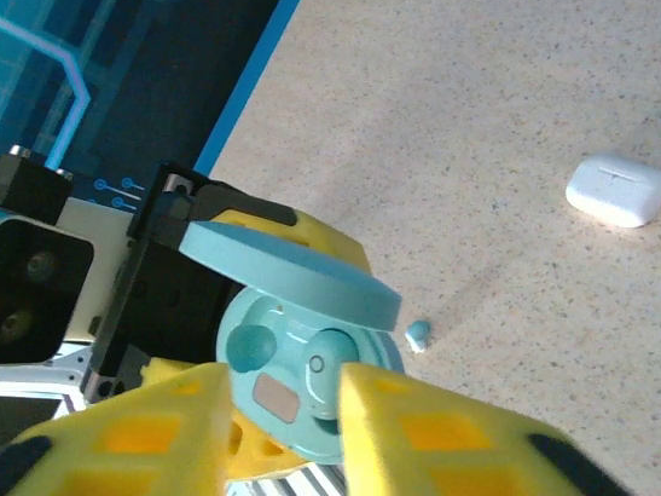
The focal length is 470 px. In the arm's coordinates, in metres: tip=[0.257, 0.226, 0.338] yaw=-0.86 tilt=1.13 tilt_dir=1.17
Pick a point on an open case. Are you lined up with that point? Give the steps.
Open case: pixel (307, 369)
Spot straight below the gripper: (636, 436)
Gap right in the image ≈ -0.015 m
Gap up in the image ≈ 0.008 m
Image right, in the arm's axes = (cos(yaw), sin(yaw)) = (cos(-0.86), sin(-0.86)) = (0.652, -0.758)
Image up, in the arm's axes = (-sin(yaw), cos(yaw)) = (0.758, 0.652)
Move = gap right × image right + gap up × image up = -0.015 × (0.652, -0.758) + 0.008 × (0.758, 0.652) = (-0.004, 0.017) m
Goal = tip + move = (0.257, 0.226) + (-0.004, 0.017) = (0.253, 0.243) m
Distance to move = √((-0.004)² + 0.017²) = 0.017 m
Lined up (within 0.02 m)? 0.017 < 0.02, so yes
